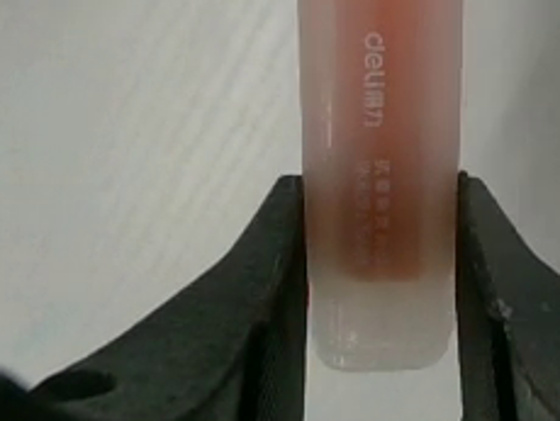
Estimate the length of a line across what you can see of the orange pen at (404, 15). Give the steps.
True span ≈ 2.2 cm
Edges: (300, 15), (461, 15)
Span in the image = 461 - 300 = 161 px
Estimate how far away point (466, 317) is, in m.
0.12
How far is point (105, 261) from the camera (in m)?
0.23
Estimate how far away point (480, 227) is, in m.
0.12
